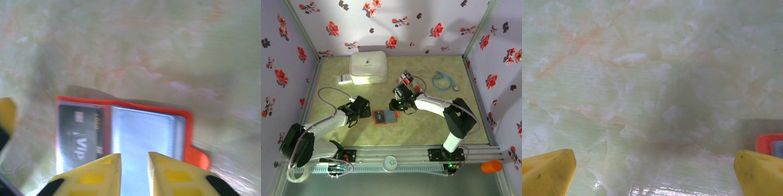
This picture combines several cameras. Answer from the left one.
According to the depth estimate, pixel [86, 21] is 169mm from the camera.
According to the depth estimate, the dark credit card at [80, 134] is 168mm from the camera.
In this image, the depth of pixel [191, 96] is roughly 127mm.
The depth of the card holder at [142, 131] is 140mm.
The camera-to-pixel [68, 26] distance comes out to 183mm.
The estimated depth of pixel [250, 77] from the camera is 106mm.
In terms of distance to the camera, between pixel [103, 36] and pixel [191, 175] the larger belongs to pixel [103, 36].
